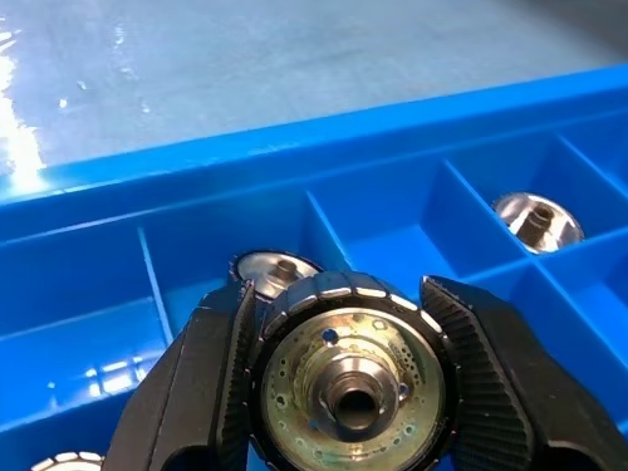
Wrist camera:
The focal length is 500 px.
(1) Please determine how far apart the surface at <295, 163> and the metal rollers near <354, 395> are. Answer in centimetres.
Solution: approx. 9.8 centimetres
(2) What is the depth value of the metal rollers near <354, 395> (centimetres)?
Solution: approx. 7.4 centimetres
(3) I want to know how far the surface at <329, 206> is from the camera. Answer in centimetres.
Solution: approx. 18.1 centimetres
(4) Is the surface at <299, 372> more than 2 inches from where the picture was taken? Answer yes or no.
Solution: yes
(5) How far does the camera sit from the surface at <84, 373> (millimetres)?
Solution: approx. 166 millimetres
